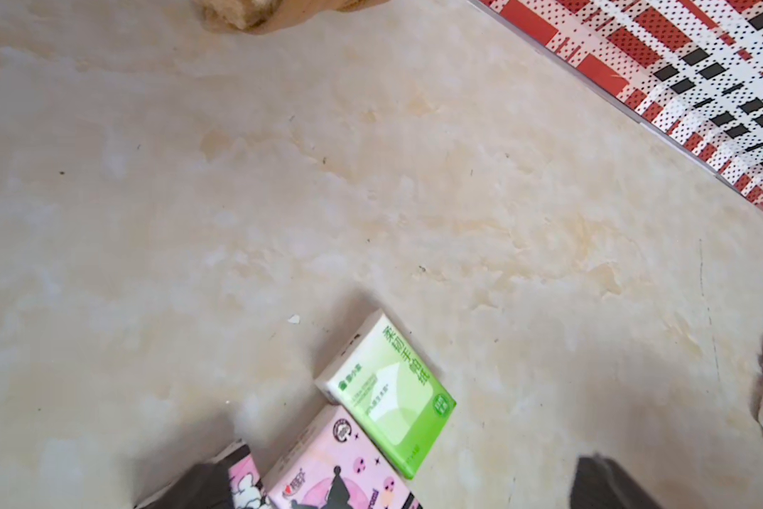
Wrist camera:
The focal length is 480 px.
<question>the pink pack at (x=339, y=493) relative to the jaws, all three axes please
(Unit: centimetres) Return JSON. Count right and up and forward as positive.</question>
<answer>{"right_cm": -3.1, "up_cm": -14.4, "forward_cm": 9.7}</answer>
<question>How much reach is still needed along the approach axis to get level with the green-and-white pack at (x=376, y=377) (centimetres)? Return JSON.</question>
<answer>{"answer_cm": 14.3}</answer>
<question>Is the green-and-white pack at (x=376, y=377) sitting left or right of the fingertips? Return JSON.</question>
<answer>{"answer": "left"}</answer>
